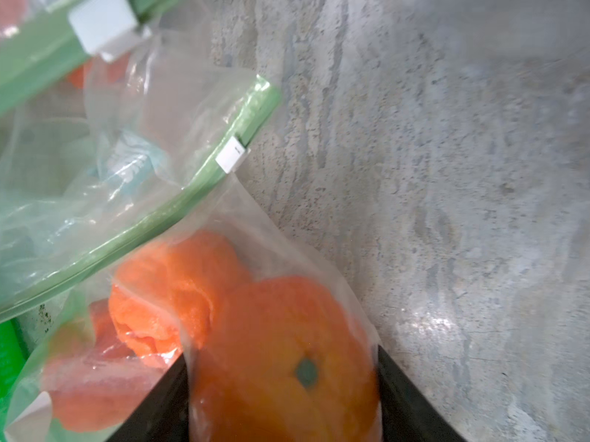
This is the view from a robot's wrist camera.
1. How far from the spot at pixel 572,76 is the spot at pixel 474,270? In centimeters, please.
9.7
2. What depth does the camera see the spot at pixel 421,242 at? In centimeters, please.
14.4
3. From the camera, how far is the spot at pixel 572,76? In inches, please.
4.9
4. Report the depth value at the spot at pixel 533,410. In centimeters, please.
14.1
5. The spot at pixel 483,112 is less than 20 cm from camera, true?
Yes.
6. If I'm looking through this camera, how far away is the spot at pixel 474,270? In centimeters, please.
14.0
